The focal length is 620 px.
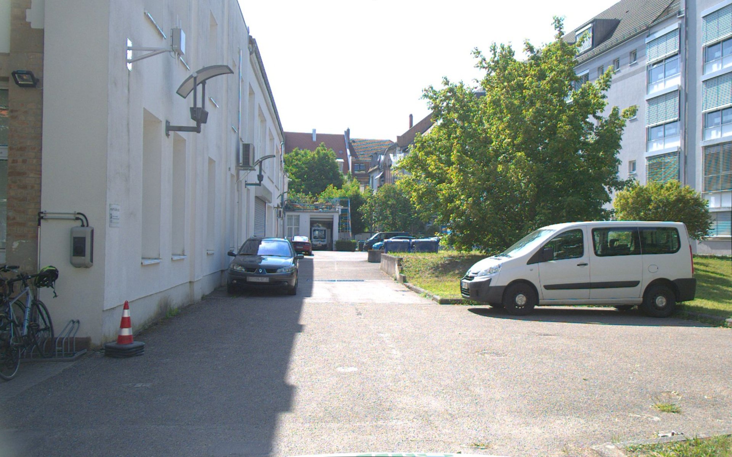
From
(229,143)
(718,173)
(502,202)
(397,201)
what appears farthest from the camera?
(397,201)

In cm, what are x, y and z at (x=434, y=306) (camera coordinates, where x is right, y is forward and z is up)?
(139, 1375, -175)

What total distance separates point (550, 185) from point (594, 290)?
9.21 meters

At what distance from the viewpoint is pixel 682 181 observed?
3178 centimetres

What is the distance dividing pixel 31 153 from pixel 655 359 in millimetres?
8167

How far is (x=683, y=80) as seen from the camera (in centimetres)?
3186

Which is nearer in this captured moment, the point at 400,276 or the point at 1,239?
the point at 1,239

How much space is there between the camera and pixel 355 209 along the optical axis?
7569cm

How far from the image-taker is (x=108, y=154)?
306 inches

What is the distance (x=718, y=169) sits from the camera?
96.4 ft

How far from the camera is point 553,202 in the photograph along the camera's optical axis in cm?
2091

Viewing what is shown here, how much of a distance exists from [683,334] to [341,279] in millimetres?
14021

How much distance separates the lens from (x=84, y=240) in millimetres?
7546

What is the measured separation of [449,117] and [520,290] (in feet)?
42.1

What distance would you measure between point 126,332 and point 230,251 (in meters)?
10.8

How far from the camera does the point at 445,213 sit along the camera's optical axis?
23178mm

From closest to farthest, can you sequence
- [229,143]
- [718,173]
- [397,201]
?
[229,143] < [718,173] < [397,201]

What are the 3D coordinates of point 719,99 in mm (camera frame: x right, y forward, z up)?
(16515, 29275, 5662)

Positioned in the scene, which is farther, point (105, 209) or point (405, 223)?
point (405, 223)

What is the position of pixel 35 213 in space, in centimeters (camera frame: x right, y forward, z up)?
(-425, 777, 13)

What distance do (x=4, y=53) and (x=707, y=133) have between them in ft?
101

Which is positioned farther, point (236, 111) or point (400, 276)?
point (400, 276)

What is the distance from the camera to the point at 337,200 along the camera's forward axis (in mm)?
75246
